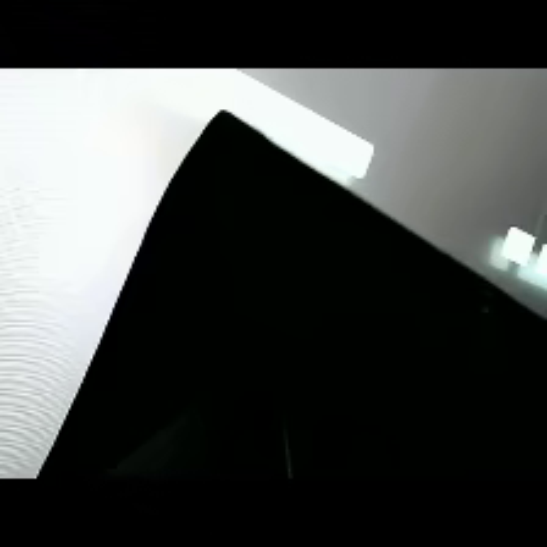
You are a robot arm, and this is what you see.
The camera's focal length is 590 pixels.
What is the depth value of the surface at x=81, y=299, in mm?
I'd say 226 millimetres.
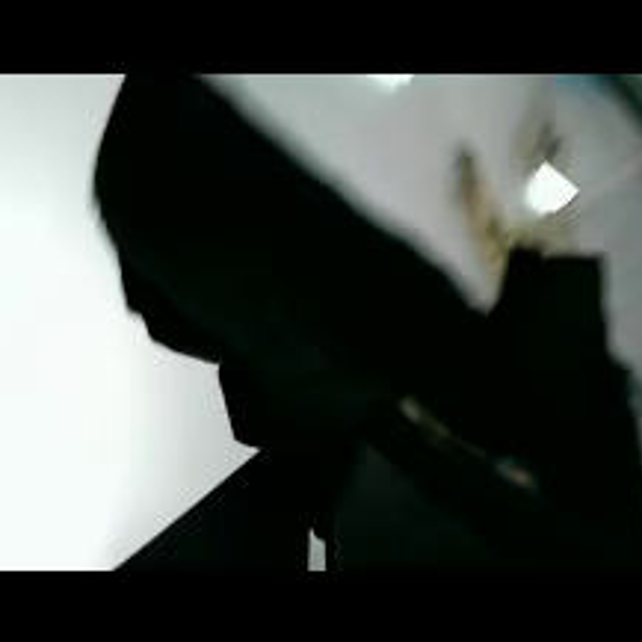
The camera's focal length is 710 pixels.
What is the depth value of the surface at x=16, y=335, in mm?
I'd say 405 millimetres.
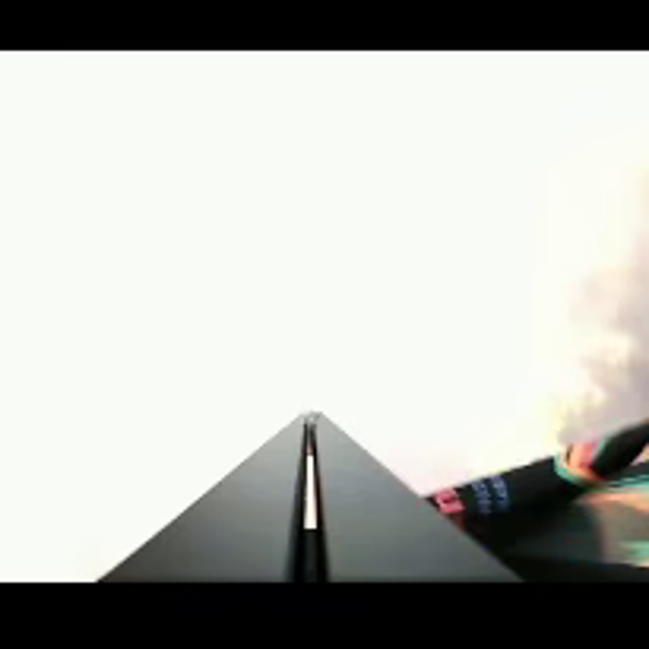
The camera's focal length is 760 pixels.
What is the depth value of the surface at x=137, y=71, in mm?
I'd say 387 millimetres.
